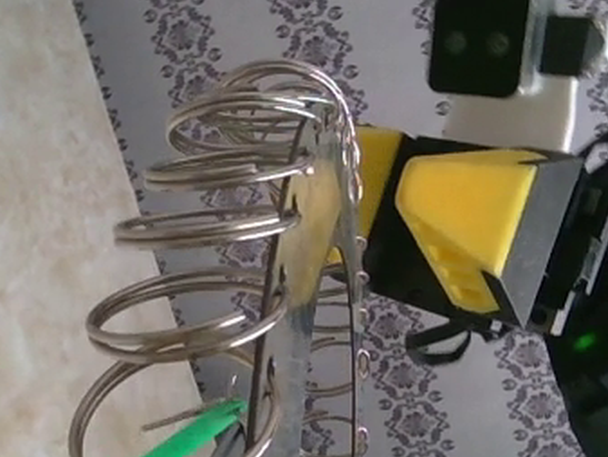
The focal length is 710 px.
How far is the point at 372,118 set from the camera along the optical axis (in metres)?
0.733

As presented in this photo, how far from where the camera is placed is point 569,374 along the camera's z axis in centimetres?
34.5

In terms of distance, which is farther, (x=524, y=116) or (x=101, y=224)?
(x=101, y=224)

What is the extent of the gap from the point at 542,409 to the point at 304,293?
73.2 cm

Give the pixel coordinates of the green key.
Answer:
[179, 443]

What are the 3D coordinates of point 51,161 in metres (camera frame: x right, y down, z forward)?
(-0.212, -0.056, 0.585)

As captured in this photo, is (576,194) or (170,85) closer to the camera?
(576,194)

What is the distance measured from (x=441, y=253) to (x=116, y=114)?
2.064 ft

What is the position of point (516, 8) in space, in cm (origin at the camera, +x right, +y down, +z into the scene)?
(7.9, -8.2, 27.7)

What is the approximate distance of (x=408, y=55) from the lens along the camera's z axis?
2.343 feet

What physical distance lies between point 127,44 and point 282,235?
733mm

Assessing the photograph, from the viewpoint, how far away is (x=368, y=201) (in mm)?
273

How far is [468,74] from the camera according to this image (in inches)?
11.51

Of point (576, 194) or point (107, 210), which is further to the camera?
point (107, 210)

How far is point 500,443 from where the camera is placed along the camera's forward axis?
2.556 feet

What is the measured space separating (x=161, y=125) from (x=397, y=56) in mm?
261

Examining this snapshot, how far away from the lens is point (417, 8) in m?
0.704

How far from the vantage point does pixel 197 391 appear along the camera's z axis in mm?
743
